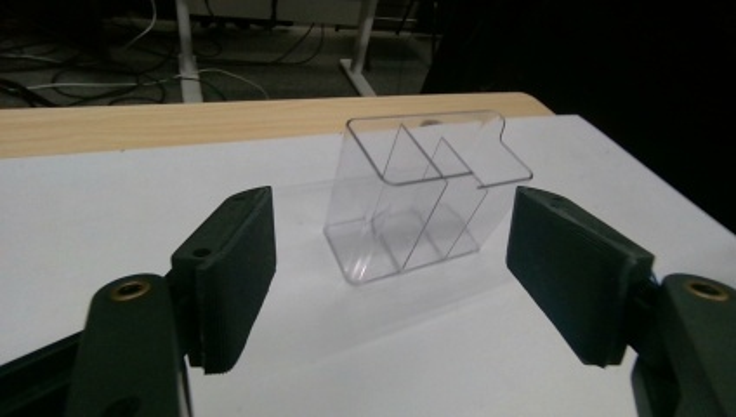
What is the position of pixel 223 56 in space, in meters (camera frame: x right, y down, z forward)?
(-0.651, -0.683, 1.683)

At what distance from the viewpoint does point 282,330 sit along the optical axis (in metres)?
0.237

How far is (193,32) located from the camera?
5.827ft

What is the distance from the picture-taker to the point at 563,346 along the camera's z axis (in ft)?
0.909

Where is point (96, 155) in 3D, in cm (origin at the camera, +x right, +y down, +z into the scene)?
(-21.9, -4.3, 30.1)

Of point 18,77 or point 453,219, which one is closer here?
point 453,219

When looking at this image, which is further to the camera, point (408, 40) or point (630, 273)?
point (408, 40)

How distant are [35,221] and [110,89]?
4.567 feet

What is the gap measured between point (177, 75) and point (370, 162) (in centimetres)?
154.2

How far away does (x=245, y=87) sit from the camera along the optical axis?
5.137 ft

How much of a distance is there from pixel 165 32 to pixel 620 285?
6.662 ft

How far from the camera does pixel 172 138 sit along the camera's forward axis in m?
0.364

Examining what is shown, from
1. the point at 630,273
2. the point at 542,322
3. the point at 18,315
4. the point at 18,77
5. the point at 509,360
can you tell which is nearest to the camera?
the point at 630,273

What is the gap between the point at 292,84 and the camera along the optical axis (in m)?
1.678

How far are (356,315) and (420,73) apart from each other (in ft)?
6.407

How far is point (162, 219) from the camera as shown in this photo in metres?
0.274

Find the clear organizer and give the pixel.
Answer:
(422,198)

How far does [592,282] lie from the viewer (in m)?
0.077
